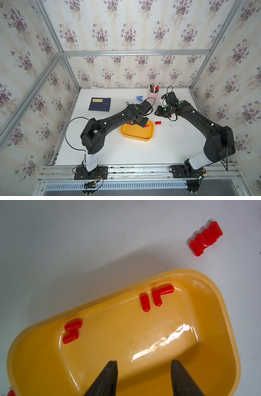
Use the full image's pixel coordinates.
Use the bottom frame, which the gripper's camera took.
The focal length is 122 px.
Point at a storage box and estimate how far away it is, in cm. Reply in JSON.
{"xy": [105, 349], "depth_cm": 19.5}
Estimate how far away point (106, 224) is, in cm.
18.0
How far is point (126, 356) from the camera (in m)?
0.20
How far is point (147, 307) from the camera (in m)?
0.19
